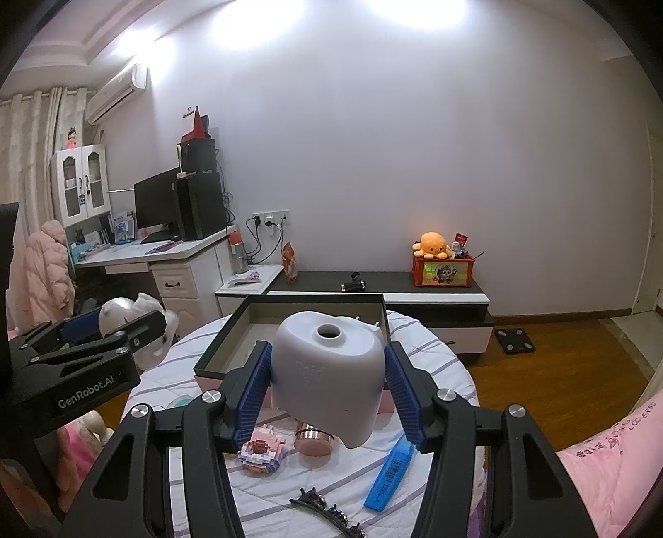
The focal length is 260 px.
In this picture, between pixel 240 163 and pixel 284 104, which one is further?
pixel 240 163

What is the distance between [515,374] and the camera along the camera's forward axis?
3.569 feet

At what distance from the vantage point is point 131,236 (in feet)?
5.615

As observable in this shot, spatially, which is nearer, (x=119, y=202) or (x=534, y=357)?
(x=534, y=357)

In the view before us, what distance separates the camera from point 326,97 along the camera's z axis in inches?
45.86

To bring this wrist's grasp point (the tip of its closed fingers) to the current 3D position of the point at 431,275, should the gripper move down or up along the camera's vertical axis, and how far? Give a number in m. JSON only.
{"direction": "up", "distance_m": 0.078}

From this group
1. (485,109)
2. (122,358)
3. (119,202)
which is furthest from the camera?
(119,202)

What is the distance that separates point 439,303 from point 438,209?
56.3 centimetres

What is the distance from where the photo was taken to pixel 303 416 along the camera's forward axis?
99mm

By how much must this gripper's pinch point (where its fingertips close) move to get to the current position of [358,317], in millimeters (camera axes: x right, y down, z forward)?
(61, 30, 372)

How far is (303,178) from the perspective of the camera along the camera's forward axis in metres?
1.392

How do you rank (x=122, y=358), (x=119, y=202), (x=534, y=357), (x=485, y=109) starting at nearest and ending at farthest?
(x=122, y=358) < (x=485, y=109) < (x=534, y=357) < (x=119, y=202)

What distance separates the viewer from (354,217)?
1.443 meters

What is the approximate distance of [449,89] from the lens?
3.325 ft

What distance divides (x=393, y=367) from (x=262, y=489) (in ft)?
0.798

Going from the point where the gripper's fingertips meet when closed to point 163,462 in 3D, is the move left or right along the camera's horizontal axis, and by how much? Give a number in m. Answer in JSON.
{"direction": "left", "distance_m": 0.051}

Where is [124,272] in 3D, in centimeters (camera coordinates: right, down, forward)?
(-126.4, -7.2, 122.7)

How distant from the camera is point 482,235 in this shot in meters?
1.342

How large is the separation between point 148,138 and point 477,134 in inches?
90.77

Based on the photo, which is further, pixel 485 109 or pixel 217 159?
pixel 217 159

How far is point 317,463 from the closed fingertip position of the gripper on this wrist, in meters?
0.204

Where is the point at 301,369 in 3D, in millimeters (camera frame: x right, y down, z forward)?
(-9, 32, 91)

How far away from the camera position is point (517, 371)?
1.106m

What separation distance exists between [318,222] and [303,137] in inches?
20.56

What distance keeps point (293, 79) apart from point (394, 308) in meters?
1.422

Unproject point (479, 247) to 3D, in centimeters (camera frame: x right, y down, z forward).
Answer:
(94.9, -22.6, 137.3)

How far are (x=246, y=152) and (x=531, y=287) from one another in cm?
211.5
